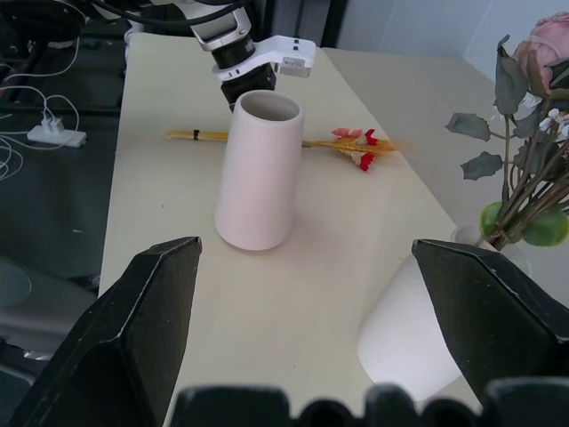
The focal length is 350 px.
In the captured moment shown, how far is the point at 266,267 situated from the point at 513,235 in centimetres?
20.5

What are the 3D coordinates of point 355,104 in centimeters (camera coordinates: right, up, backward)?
(13.1, 19.1, -62.2)

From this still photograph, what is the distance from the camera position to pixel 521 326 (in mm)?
62

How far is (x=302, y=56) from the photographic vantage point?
14.98 inches

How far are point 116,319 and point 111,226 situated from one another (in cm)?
31.1

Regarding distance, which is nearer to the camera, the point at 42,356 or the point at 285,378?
the point at 285,378

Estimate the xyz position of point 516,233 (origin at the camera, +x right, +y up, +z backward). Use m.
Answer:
(0.134, -0.012, -0.199)

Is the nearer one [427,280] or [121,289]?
[121,289]

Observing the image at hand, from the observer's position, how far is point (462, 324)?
0.08 m

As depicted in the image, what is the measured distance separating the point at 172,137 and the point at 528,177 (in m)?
0.39

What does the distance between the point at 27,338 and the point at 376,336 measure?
0.41m

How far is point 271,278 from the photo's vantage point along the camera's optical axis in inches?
12.98

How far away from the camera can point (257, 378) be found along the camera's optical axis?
0.26 meters

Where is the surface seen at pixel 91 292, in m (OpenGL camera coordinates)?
(-0.278, -0.117, -0.510)

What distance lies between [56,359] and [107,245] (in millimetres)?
295

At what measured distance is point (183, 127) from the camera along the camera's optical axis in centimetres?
47.8

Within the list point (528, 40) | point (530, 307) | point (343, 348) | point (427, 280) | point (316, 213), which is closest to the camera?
point (530, 307)

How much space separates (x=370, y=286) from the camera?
34.4 centimetres

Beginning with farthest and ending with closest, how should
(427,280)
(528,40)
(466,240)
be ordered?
(466,240) → (528,40) → (427,280)

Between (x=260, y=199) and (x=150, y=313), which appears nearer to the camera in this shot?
(x=150, y=313)

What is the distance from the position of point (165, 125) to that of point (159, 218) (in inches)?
6.79

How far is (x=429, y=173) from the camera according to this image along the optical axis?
1.664 ft

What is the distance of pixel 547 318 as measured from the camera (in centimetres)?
6.0
